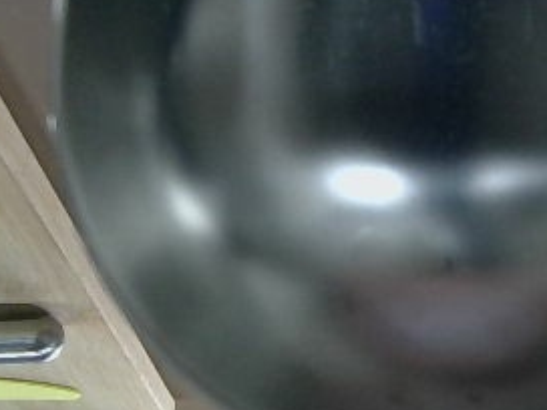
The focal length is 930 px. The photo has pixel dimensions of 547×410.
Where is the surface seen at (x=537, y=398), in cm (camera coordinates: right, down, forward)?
(2.8, 2.0, 9.7)

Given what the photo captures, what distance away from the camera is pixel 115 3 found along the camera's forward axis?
0.10 m

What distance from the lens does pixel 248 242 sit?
101 millimetres

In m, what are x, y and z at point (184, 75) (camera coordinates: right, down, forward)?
(-0.010, -0.014, 0.102)

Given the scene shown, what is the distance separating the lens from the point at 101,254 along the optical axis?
0.11 m

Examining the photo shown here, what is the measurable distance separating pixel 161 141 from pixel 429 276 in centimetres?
3.3

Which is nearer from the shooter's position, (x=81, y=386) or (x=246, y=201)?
(x=246, y=201)

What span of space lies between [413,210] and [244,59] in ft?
0.08

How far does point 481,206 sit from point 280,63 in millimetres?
26

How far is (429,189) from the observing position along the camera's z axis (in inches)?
3.79

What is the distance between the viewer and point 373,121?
0.319ft

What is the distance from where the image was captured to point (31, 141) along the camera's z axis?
392mm

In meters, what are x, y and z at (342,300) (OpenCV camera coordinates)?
(0.007, 0.010, 0.098)

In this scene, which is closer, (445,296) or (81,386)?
(445,296)

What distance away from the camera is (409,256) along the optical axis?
0.10 meters

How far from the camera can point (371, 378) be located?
0.10 meters

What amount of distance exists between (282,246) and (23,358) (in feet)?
1.32

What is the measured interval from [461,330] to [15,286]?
0.39 m

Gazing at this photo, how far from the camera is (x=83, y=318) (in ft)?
1.59

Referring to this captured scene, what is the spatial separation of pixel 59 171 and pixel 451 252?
33.0 centimetres
